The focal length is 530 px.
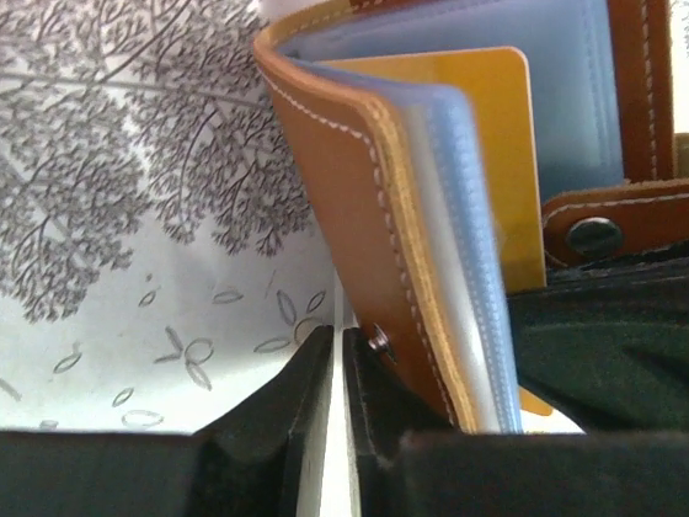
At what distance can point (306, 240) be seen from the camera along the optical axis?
140 millimetres

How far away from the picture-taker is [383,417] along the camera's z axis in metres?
0.082

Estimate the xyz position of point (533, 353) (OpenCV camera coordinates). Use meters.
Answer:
(0.038, 0.019, 0.105)

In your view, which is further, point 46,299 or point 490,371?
point 46,299

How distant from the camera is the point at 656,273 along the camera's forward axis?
8.9 cm

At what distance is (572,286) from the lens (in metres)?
0.097

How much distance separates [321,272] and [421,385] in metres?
0.058

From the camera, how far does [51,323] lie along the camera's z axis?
0.110 m

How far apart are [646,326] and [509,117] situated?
1.60 inches

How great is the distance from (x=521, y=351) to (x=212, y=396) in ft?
0.256

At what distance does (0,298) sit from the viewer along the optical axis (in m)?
0.104

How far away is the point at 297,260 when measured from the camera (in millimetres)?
140

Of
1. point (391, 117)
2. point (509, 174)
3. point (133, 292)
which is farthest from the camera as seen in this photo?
point (133, 292)

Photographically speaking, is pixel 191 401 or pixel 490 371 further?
pixel 191 401

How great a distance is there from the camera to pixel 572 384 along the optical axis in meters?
0.105

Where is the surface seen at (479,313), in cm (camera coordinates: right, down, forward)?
(2.0, 0.8, 7.8)

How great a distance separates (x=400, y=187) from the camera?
69 mm

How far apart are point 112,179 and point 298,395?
5.9cm

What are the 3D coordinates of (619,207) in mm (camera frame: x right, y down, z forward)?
(50, -9, 95)

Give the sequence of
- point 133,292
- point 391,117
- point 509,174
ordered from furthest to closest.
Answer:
point 133,292, point 509,174, point 391,117

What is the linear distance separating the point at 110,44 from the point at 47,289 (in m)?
0.051

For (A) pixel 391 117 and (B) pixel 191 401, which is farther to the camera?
(B) pixel 191 401

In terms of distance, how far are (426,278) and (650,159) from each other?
2.35 inches
